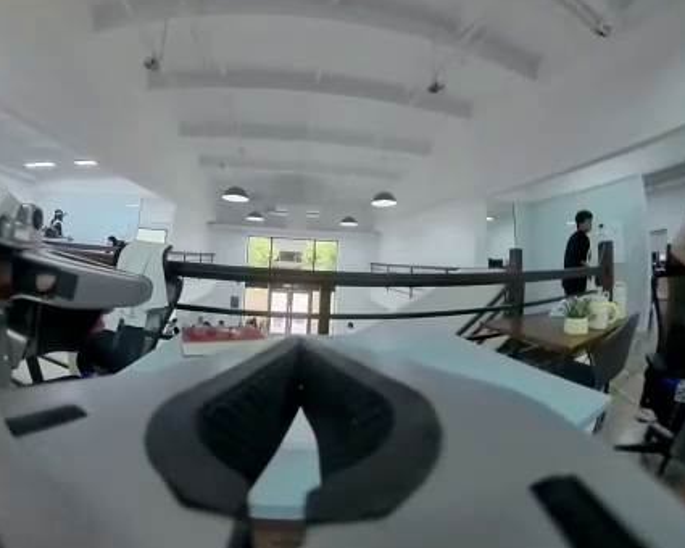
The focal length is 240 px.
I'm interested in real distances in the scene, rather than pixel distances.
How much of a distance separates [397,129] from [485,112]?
5.854ft

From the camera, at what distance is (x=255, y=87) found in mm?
2822

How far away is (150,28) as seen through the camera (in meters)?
1.36

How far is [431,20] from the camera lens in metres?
1.82

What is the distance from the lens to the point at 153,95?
8.726 ft

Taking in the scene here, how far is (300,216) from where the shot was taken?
19.361 feet

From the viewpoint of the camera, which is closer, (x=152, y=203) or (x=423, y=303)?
(x=423, y=303)

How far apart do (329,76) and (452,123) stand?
8.943 feet

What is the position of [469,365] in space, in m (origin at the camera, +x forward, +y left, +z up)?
(0.794, -0.427, -0.315)

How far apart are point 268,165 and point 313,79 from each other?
262.7 cm

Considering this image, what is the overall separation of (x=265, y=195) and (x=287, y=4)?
4437 millimetres

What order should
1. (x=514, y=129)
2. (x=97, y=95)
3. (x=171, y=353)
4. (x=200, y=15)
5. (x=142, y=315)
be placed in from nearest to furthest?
(x=171, y=353)
(x=142, y=315)
(x=200, y=15)
(x=97, y=95)
(x=514, y=129)

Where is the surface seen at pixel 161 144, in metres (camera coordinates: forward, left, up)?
(3.447, 3.450, 2.376)

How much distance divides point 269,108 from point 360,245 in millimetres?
4104

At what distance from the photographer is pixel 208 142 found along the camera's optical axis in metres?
4.31

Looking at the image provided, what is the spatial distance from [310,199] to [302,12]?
173.80 inches

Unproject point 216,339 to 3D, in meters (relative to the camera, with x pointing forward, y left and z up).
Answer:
(0.755, 0.409, -0.231)

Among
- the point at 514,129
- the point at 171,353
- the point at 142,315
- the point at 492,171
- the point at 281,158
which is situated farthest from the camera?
the point at 281,158

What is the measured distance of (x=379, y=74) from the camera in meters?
2.90

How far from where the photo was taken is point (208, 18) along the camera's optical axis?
1.57 metres

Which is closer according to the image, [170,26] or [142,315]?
[142,315]

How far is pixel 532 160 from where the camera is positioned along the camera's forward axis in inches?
118.26

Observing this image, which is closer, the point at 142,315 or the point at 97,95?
the point at 142,315
